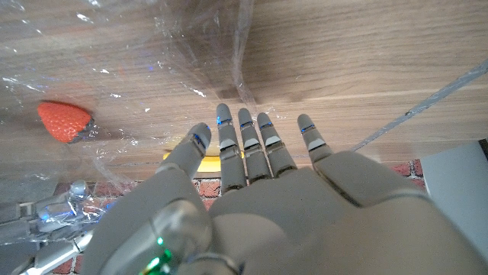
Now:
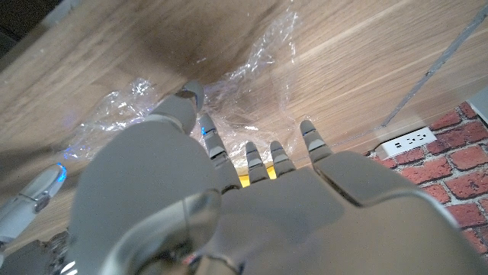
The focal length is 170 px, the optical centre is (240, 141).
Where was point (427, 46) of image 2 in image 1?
[423, 77]
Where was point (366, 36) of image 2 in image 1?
[369, 19]
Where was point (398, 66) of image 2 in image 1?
[386, 88]
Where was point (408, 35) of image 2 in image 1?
[412, 48]
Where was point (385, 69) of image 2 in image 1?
[372, 86]
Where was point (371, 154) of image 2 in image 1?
hidden
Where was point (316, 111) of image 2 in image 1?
[284, 108]
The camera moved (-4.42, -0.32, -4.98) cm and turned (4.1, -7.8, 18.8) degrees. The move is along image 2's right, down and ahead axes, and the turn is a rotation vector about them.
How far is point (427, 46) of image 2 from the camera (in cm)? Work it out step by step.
Match in image 1: (423, 77)
Lens distortion: small, but non-square pixels can throw off triangulation
Depth by eye ≈ 19.8 cm
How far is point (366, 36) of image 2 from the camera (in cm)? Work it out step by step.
Match in image 1: (369, 19)
Lens distortion: small, but non-square pixels can throw off triangulation
Depth by eye ≈ 15.9 cm
